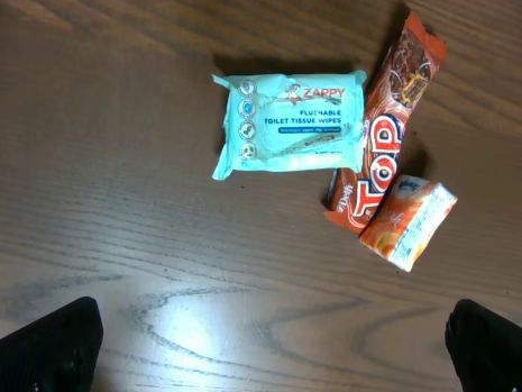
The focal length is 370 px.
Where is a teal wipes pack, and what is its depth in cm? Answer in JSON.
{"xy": [293, 117], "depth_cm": 27.4}
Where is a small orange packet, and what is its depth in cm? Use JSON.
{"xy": [420, 201], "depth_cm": 28.5}
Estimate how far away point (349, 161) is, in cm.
29.3
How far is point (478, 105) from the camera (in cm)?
33.9
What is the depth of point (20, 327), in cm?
28.8
